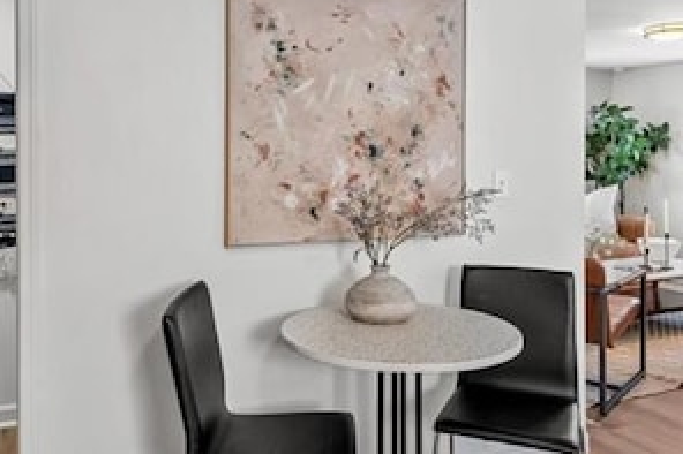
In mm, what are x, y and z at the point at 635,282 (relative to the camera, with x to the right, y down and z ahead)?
(1879, 343, 4554)

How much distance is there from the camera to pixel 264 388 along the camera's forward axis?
8.06 feet

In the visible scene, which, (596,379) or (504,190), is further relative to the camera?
(596,379)

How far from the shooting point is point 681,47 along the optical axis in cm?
598

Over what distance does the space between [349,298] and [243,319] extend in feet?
1.29

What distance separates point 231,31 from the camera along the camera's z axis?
2.29m

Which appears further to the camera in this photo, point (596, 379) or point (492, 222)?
point (596, 379)

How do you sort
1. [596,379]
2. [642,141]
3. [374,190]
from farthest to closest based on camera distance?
[642,141] → [596,379] → [374,190]

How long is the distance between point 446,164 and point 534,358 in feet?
2.59

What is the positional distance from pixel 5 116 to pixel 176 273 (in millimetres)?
1597

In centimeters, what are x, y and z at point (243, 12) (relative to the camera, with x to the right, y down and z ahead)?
(-34, -73, 231)

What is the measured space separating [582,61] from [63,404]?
8.03ft

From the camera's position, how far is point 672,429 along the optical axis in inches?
134

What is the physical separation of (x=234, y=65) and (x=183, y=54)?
0.17m

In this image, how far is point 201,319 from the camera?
7.06 feet

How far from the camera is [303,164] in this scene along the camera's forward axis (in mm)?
2441

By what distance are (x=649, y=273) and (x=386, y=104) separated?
102 inches

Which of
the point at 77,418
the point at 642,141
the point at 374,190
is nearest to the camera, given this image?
the point at 77,418

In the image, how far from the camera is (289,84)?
239cm

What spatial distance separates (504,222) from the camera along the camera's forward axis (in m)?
2.87

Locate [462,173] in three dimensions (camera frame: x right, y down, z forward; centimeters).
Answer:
(48, -22, 276)

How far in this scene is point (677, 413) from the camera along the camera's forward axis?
361 centimetres

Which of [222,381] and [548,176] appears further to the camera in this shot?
[548,176]
